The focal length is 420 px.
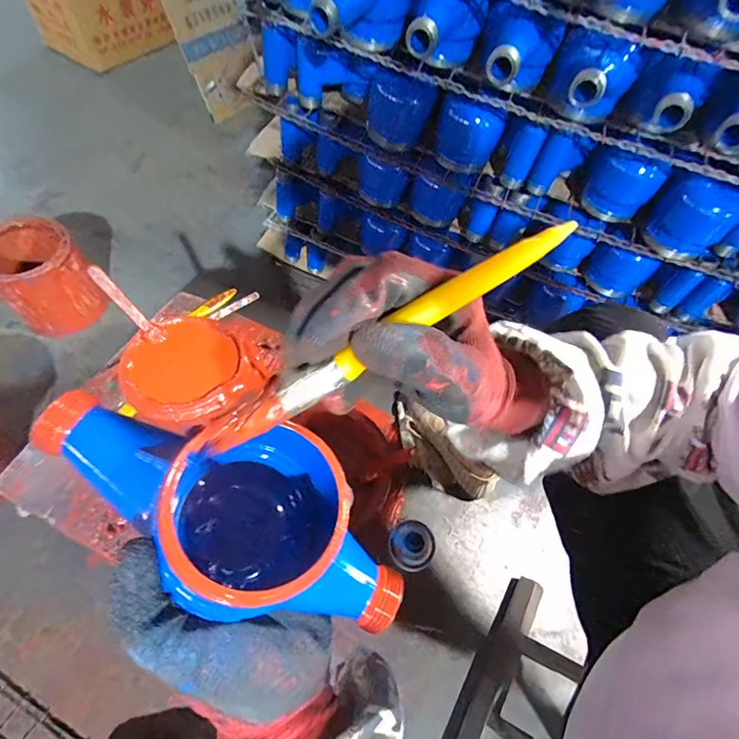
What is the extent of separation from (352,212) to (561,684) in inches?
31.10

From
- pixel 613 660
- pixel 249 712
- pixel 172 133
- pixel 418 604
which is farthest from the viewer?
pixel 172 133

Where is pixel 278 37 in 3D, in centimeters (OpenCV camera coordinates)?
(-11.6, -42.5, 53.8)

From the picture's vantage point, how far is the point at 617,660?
272 mm

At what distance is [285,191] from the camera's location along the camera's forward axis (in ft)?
2.361

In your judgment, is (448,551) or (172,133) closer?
(448,551)

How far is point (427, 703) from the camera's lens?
2.008 feet

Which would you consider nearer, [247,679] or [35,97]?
[247,679]

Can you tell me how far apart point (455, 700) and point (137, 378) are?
63.2 cm

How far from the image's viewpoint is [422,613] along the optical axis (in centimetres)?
67.3

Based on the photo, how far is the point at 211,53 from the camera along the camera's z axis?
116.5 cm

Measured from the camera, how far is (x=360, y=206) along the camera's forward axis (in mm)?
690

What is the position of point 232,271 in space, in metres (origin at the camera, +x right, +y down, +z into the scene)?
(-0.339, -0.244, 1.043)

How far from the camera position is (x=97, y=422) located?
204mm

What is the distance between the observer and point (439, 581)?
69.1cm

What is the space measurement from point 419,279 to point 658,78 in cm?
45.3

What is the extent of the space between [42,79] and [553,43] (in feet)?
5.054

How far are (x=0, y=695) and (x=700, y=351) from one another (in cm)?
93.8

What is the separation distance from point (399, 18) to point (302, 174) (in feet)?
0.874

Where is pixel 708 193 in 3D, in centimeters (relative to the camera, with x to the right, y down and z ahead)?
(40.1, -20.8, 49.8)

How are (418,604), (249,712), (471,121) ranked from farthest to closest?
(418,604), (471,121), (249,712)

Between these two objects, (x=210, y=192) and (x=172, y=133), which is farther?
(x=172, y=133)

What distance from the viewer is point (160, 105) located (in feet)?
4.101
